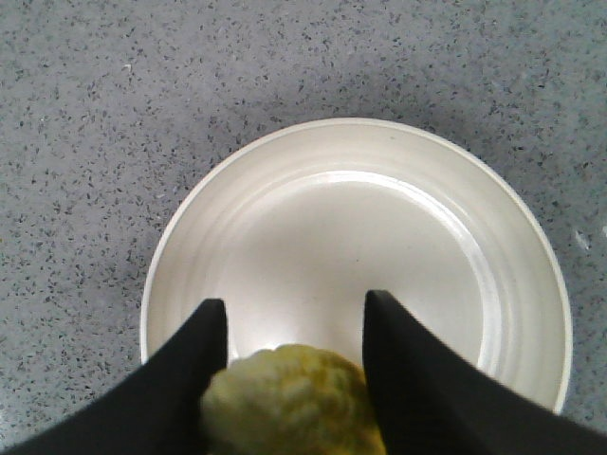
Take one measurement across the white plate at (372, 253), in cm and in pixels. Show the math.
Actual size ~ 18.4 cm
Opposite edges: (166, 228), (561, 277)
Apparent size = sqrt((561 - 166)**2 + (277 - 228)**2) = 398 px
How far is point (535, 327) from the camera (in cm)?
22.2
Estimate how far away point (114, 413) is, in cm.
6.9
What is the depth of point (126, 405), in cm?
7.1
